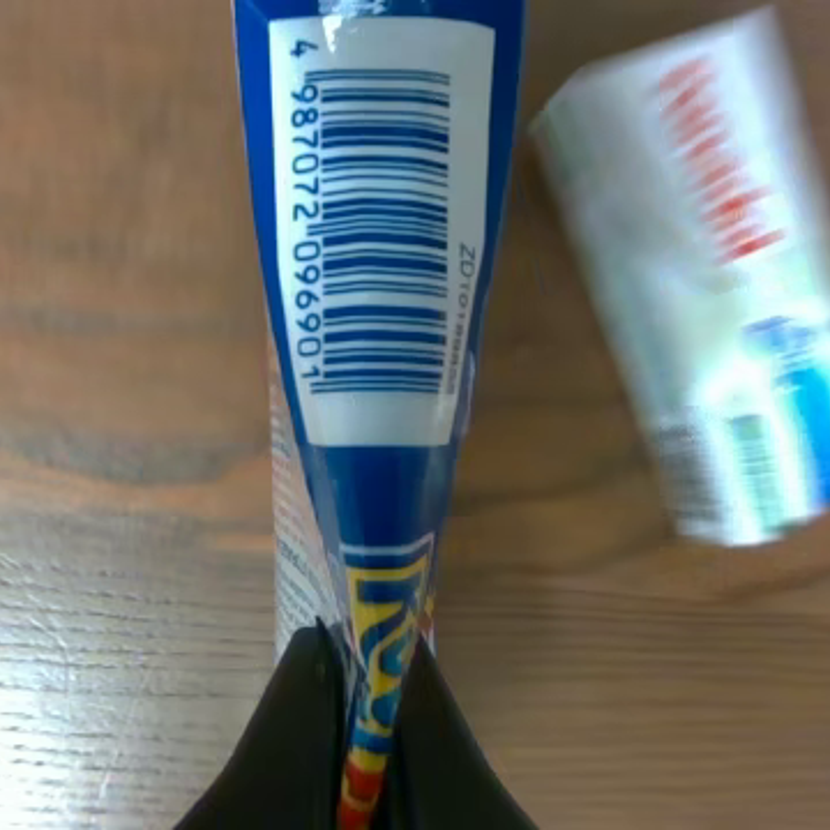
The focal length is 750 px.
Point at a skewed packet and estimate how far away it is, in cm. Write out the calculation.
Position in the image: (669, 130)
Endpoints: (645, 49), (803, 522)
Apparent size = √((803 − 645)² + (522 − 49)²) = 499 px
Real size ≈ 12.0 cm
Distance from the camera = focal length × real size ÷ apparent size = 750 × 12.0 ÷ 499 = 18.0 cm
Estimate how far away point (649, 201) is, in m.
0.177
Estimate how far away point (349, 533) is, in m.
0.068
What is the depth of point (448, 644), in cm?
19.8
